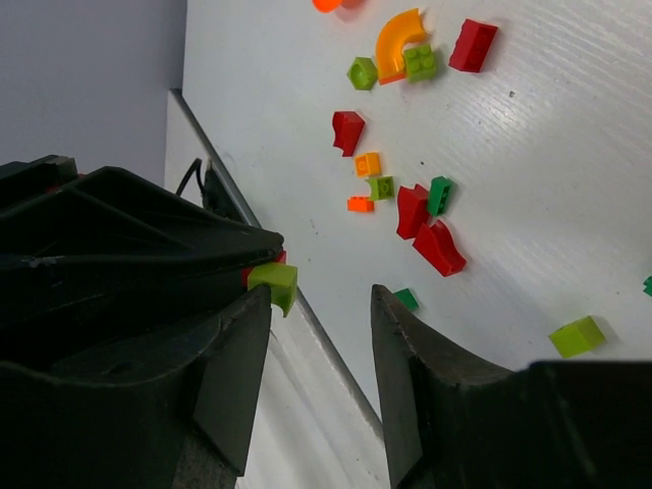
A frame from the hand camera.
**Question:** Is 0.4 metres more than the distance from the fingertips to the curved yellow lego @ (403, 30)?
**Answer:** yes

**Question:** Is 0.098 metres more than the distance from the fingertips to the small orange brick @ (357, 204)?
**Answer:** no

